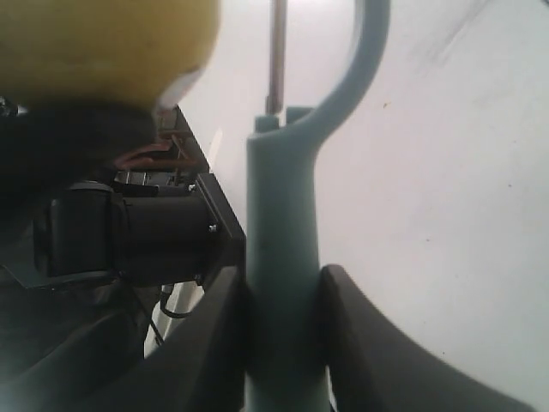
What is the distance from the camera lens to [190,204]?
45.2cm

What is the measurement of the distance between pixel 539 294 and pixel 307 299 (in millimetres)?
129

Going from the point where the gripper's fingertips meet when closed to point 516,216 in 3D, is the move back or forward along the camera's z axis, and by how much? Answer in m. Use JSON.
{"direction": "forward", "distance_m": 0.066}

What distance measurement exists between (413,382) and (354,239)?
0.216 meters

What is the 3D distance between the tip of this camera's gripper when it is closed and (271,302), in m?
0.023

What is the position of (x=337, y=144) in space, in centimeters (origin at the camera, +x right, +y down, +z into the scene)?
(4.5, -3.1, 29.6)

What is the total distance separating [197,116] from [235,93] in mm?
108

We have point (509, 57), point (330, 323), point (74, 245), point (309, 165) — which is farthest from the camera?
point (74, 245)

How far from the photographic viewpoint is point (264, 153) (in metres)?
0.107

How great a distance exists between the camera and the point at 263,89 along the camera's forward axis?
15.48 inches

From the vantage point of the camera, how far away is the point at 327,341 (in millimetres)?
79

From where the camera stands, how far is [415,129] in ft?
0.774

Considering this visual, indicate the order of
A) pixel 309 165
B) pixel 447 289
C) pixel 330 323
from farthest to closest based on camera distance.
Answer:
pixel 447 289, pixel 309 165, pixel 330 323

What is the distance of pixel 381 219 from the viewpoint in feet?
0.839

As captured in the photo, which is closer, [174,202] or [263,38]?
[263,38]

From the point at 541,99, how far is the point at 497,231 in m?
0.059

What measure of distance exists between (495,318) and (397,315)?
0.059m

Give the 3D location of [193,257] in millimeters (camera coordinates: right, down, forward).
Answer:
(-84, 73, 443)

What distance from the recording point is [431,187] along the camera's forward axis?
22.5cm

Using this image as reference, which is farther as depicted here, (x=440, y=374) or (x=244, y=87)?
(x=244, y=87)

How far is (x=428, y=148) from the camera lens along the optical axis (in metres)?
0.228

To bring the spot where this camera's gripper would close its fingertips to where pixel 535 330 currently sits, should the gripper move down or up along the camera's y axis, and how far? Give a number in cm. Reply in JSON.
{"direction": "down", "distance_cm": 2.7}

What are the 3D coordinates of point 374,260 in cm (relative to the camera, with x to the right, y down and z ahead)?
(6.2, 4.4, 25.9)

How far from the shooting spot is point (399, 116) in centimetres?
24.7

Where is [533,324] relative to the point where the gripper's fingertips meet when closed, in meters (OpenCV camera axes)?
(0.109, 0.025, 0.057)

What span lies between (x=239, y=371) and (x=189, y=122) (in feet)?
1.717
